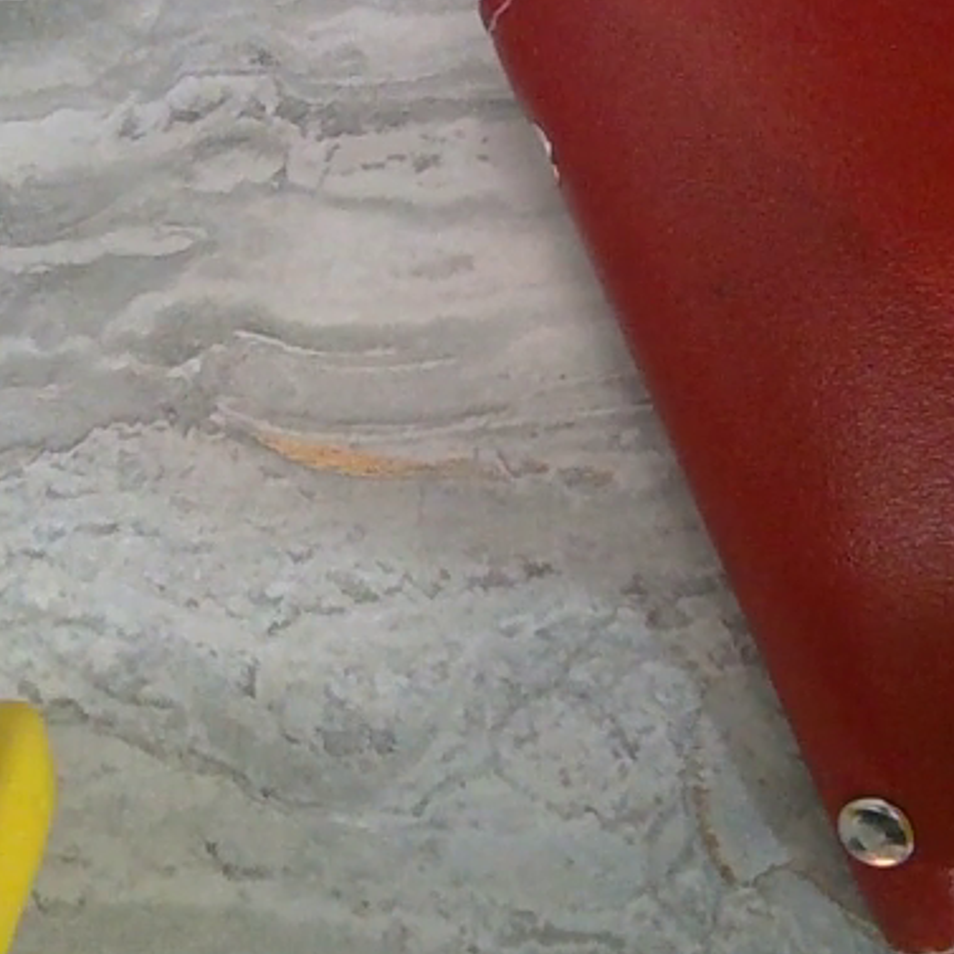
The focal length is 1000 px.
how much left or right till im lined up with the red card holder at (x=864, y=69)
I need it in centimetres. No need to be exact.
right: 3

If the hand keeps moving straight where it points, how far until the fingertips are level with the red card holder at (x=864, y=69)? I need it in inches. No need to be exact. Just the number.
1

